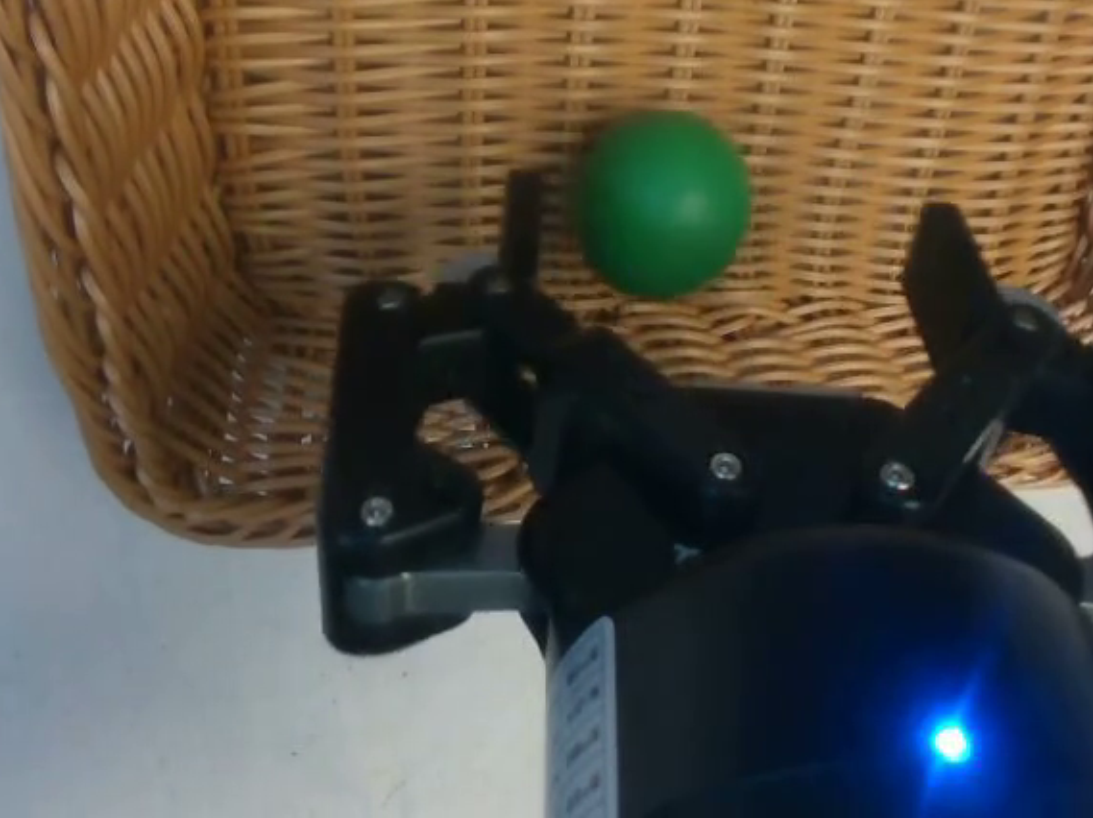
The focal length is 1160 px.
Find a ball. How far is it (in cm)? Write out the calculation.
Position in the image: (661, 185)
Edges: (661, 112), (661, 298)
Size in the image = 298 - 112 = 186 px
Actual size ≈ 4.5 cm
Depth = focal length * actual size / size in the image = 1160 * 4.5 / 186 = 28.1 cm
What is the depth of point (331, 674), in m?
0.388
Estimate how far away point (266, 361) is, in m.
0.294
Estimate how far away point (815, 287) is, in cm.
33.1
